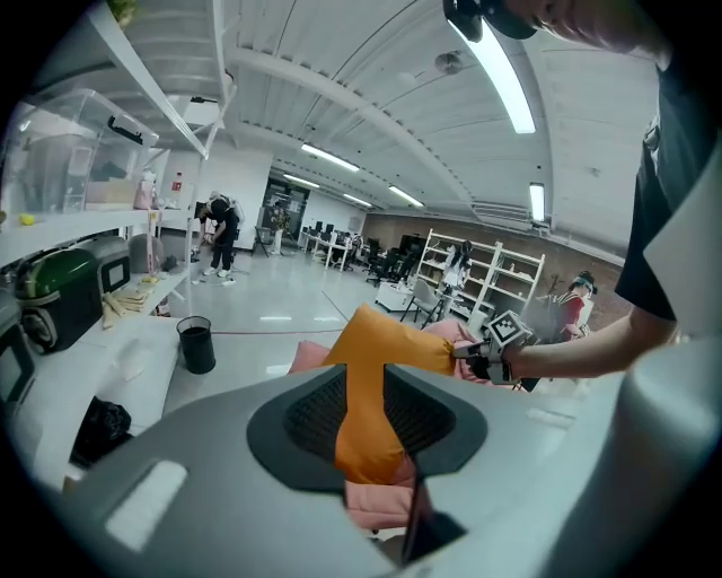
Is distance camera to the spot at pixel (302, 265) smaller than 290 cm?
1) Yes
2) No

2

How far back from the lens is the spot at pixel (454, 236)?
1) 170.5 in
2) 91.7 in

1

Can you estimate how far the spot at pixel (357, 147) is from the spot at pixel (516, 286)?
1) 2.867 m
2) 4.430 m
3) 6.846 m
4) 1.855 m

2

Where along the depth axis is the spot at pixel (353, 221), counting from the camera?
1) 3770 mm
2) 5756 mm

2

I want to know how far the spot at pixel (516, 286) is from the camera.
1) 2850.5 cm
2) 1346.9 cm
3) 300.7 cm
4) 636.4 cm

3

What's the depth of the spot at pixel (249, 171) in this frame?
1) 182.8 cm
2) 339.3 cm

2

